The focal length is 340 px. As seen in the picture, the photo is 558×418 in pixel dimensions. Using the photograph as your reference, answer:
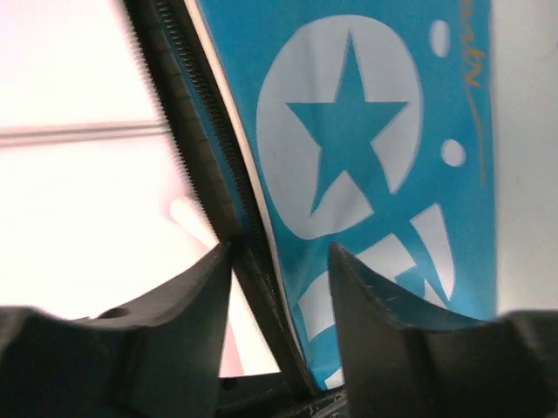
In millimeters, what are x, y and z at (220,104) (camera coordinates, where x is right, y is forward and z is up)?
(-20, 113, 34)

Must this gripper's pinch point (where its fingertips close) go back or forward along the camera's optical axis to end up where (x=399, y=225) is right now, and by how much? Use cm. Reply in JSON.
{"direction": "forward", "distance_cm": 4.1}

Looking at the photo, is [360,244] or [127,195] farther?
[127,195]

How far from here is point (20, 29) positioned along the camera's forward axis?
458mm

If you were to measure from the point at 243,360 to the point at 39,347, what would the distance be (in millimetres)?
845

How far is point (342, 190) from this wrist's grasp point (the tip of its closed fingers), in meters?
0.042

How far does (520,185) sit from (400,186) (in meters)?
0.112

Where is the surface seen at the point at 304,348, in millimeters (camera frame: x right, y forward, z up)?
(12, 160, -67)

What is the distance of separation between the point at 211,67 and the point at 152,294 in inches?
2.83

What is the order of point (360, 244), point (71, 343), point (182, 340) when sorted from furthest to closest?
point (360, 244), point (182, 340), point (71, 343)

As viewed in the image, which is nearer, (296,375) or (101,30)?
(296,375)

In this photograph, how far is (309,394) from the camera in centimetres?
17.6

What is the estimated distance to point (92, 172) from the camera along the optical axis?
0.779 m

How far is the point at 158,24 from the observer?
10.0cm

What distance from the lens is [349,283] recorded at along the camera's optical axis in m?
0.102

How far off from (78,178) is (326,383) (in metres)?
0.772

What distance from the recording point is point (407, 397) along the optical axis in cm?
6.1

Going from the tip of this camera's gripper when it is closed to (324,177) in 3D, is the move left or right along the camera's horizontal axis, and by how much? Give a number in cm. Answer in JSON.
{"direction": "right", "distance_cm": 2.2}

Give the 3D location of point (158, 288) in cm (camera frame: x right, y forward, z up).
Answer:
(-3.4, 9.4, -2.3)

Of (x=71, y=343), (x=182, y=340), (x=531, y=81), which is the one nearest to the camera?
(x=71, y=343)

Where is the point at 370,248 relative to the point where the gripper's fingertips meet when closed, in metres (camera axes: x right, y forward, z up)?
(0.049, 0.030, -0.005)

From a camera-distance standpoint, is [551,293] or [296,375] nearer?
[296,375]

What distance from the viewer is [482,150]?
0.752 feet

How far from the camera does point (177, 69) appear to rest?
0.104 meters

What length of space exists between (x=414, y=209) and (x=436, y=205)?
0.069 feet

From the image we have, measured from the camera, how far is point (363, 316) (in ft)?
0.277

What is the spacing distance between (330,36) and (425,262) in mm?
142
